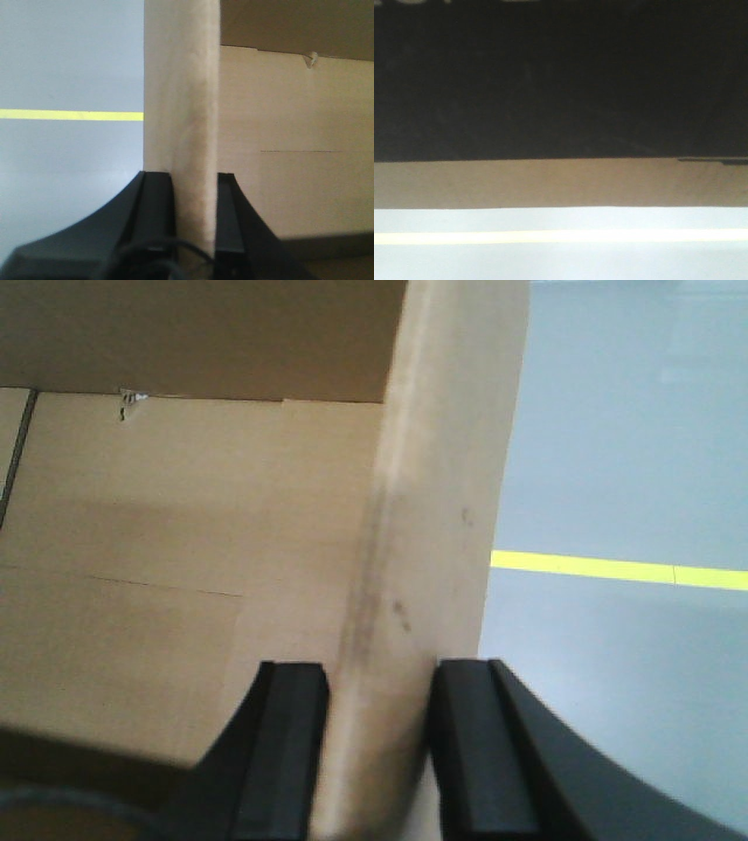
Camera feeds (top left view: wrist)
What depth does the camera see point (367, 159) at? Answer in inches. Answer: 14.0in
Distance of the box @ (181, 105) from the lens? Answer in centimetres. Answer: 9.3cm
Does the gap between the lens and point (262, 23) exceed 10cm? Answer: Yes
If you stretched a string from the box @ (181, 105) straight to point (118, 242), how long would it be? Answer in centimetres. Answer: 4.6cm
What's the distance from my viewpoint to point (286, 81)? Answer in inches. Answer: 14.3in
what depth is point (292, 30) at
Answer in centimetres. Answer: 31.2cm
